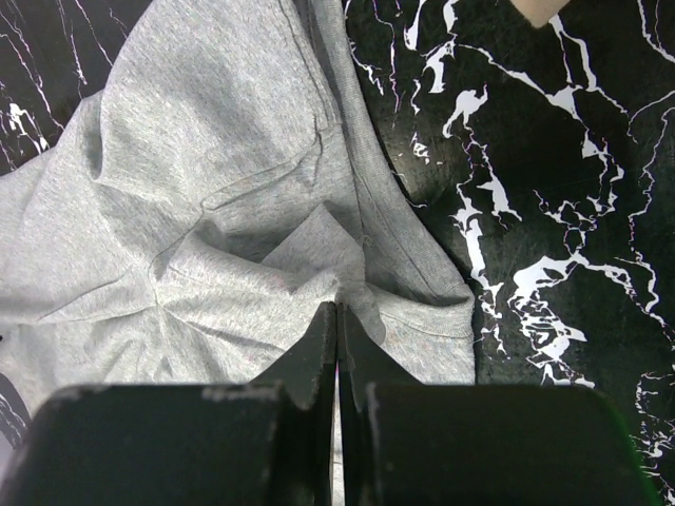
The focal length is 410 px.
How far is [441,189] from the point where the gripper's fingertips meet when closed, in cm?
7.4

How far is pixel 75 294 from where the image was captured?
348 millimetres

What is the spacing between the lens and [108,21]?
22.7 centimetres

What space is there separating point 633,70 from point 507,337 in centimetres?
11.8

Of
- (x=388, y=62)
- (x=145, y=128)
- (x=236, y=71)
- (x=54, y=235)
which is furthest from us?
(x=54, y=235)

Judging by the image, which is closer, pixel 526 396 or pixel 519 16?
pixel 526 396

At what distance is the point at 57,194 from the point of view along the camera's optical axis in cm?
29.2

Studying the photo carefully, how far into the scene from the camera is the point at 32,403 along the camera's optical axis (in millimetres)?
545

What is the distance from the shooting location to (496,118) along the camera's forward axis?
6.30 inches

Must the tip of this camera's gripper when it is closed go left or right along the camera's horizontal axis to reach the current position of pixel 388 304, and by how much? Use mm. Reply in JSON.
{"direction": "right", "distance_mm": 25}

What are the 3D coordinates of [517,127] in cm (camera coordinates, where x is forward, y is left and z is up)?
(15.8, -6.7, 5.0)

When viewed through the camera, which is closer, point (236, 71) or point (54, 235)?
point (236, 71)

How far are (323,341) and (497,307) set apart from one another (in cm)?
11.7

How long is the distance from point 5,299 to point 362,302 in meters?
0.416

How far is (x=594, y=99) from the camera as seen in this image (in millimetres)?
143

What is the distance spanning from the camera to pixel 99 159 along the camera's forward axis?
0.248 metres

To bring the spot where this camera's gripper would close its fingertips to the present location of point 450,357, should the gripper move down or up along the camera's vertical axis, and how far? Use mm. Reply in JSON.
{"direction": "down", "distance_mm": 31}

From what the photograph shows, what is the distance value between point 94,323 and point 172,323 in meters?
0.124

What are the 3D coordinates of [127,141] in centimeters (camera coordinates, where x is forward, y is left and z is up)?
(22.7, 11.9, 6.4)

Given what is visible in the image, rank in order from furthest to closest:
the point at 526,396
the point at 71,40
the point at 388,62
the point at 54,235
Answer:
1. the point at 54,235
2. the point at 71,40
3. the point at 388,62
4. the point at 526,396

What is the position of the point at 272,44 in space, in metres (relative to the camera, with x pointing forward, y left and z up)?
(0.175, 0.029, 0.091)

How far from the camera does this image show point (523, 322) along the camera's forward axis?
0.619 ft

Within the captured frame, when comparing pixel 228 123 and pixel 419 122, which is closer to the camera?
pixel 419 122

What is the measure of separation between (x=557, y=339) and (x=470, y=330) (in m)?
0.038

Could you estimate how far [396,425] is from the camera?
32 mm

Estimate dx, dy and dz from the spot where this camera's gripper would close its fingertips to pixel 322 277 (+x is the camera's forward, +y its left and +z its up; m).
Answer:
(0.038, 0.007, 0.010)

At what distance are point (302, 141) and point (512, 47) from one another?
0.306 feet
